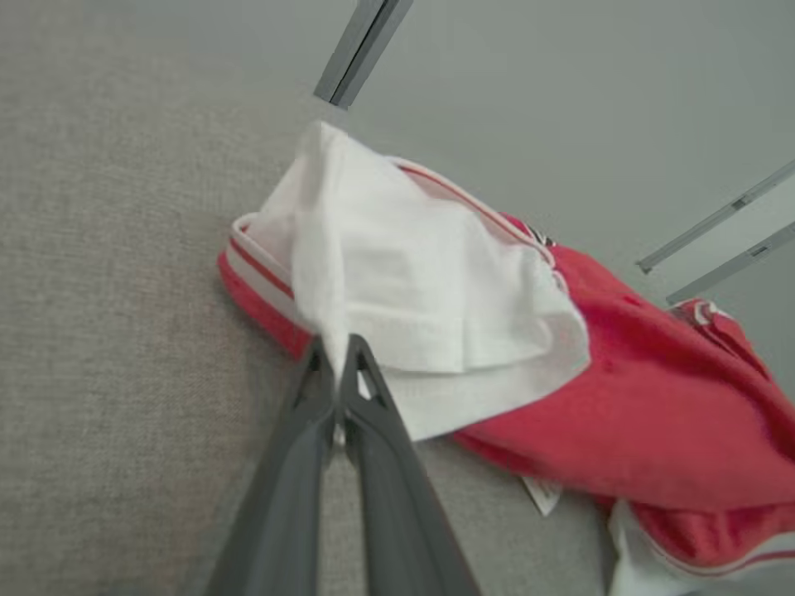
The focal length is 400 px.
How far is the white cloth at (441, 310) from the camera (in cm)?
13.3
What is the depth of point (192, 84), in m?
0.222
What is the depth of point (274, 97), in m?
0.266
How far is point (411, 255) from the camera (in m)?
0.125
